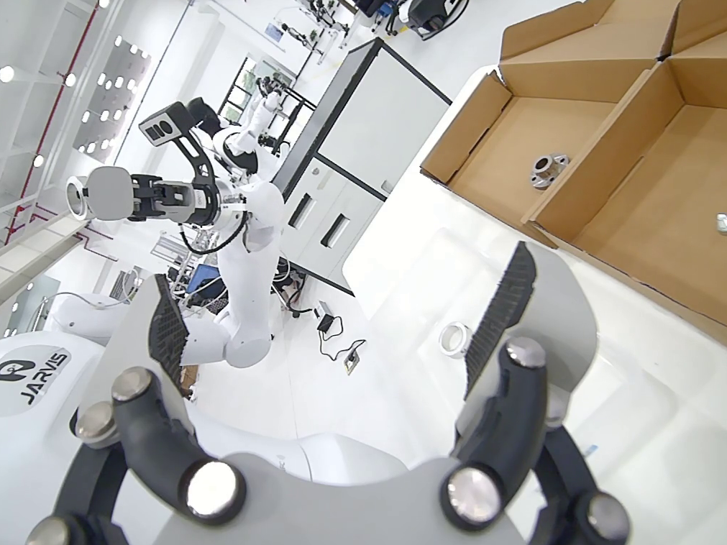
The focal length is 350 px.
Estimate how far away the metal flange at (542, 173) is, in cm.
46.1
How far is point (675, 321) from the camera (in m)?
0.281
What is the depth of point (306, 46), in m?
4.082
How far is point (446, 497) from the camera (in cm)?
5.5
